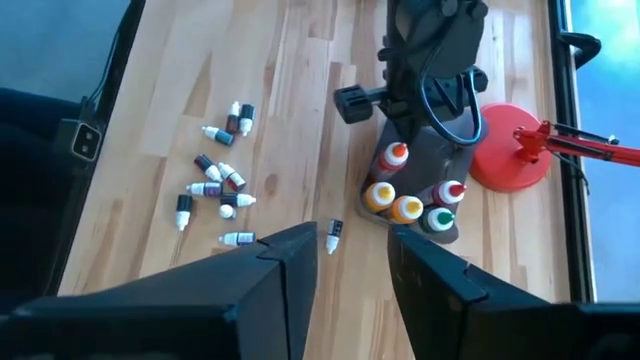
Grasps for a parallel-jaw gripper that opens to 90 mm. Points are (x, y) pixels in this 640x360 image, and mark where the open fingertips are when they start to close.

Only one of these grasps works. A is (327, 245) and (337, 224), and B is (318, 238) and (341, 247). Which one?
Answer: B

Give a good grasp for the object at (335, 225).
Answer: [[319, 233], [344, 240]]

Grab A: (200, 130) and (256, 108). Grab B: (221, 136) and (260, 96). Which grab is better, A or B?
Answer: A

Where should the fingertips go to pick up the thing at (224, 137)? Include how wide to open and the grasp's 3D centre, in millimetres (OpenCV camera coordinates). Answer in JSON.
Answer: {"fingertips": [[210, 144], [258, 110]], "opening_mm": 89, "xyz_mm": [-137, -83, 492]}

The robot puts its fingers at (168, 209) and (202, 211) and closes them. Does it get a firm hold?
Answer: Yes

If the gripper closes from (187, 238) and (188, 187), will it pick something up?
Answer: No

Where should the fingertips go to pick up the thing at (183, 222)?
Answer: [[171, 211], [198, 214]]

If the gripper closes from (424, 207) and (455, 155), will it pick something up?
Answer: No

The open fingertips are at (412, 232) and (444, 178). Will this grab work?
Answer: Yes

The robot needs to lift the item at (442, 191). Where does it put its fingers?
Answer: [[414, 243], [424, 178]]

